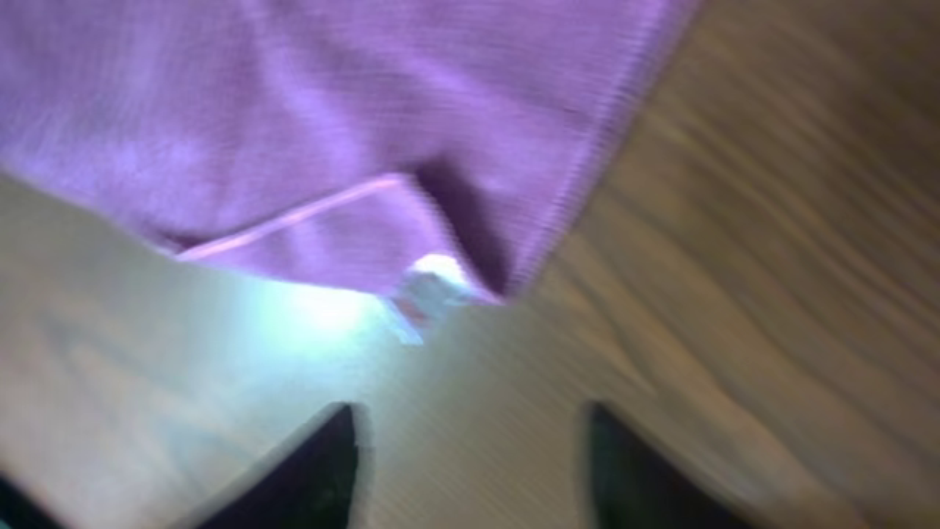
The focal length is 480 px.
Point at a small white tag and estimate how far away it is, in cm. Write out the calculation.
Location: (432, 293)
Edge pixels: (406, 275), (444, 318)
Span in pixels = √((444 − 406)² + (318 − 275)²) = 57 px
Physical span ≈ 2.5 cm
Distance = focal length × physical span ÷ span in pixels = 480 × 2.5 ÷ 57 = 21.1 cm
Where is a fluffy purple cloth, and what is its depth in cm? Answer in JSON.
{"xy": [317, 140], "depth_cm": 20.0}
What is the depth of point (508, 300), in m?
0.199
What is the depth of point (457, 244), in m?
0.196
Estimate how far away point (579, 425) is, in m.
0.208
